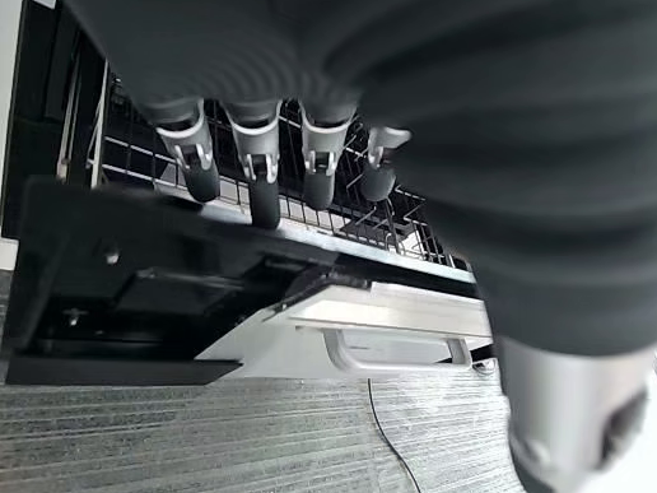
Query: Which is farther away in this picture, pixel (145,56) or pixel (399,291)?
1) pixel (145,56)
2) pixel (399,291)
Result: 2) pixel (399,291)
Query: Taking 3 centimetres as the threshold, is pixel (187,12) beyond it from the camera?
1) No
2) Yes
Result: 2) Yes
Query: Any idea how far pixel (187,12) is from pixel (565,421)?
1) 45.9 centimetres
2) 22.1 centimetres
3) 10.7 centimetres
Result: 3) 10.7 centimetres
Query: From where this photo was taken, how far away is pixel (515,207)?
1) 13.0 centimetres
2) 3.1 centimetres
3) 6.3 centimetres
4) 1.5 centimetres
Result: 3) 6.3 centimetres
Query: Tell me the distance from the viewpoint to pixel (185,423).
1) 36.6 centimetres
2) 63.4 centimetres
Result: 2) 63.4 centimetres
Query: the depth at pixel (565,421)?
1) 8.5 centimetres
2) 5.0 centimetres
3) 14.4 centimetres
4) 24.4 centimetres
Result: 1) 8.5 centimetres
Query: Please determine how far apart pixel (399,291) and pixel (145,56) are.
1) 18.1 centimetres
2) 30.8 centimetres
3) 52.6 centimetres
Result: 1) 18.1 centimetres
